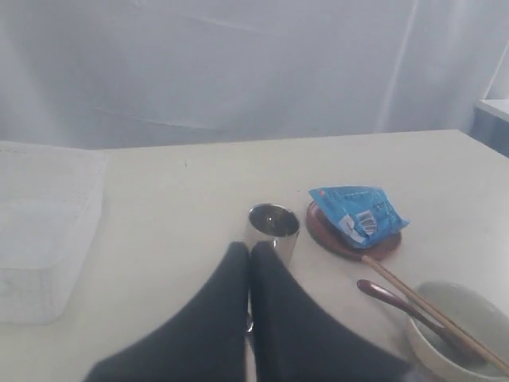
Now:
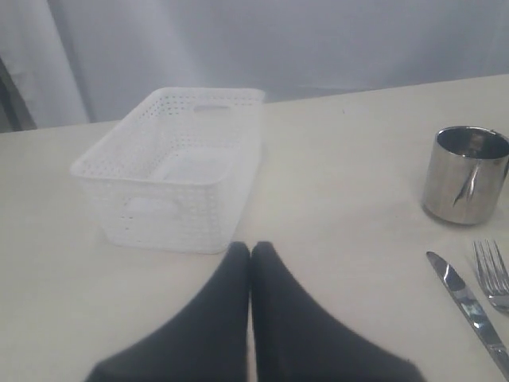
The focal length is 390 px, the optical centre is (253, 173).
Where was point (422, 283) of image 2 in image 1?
hidden
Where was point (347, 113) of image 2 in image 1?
[188, 167]
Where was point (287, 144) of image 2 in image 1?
[130, 198]
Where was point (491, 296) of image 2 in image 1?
hidden
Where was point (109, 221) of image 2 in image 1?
out of view
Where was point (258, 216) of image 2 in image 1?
[94, 280]
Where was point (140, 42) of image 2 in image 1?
out of view
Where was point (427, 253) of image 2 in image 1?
hidden
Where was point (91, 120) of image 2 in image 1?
out of view
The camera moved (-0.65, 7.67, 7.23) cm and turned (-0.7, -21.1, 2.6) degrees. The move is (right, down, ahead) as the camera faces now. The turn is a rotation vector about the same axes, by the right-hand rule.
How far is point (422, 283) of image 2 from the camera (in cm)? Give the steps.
In image 1: hidden, so can't triangulate
Estimated depth ≈ 33.5 cm
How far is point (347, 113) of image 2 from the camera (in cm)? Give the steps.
In image 1: (188, 167)
Lens distortion: small
Without the rotation = (188, 167) rotated by (0.7, 21.1, -2.6) degrees = (333, 162)
Disparity in y = 162 − 113 = 49 px
Pixels from centre = 162 − 173 = -11 px
Depth = (focal length × move down − pixels from centre × move ahead) / disparity = (390 × 7.67 − (-11) × 7.23) / 49 = (2991.3 − (-79.53)) / 49 = 3070.83 / 49 = 62.7 cm
